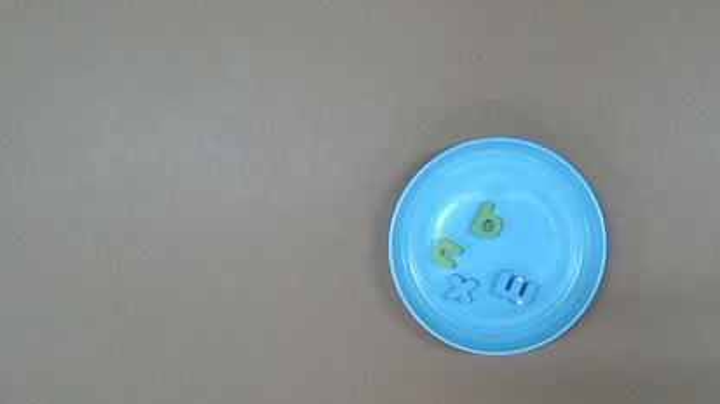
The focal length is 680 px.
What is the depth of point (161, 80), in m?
0.62
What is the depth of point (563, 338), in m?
0.66
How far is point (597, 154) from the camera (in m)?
0.64
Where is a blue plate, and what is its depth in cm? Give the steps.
Position in the image: (497, 228)
Edge pixels: (389, 246), (605, 246)
Span in the image = 605 - 389 = 216 px
Real span ≈ 19.9 cm
Depth = focal length × real span / span in the image = 680 × 19.9 / 216 = 62.6 cm
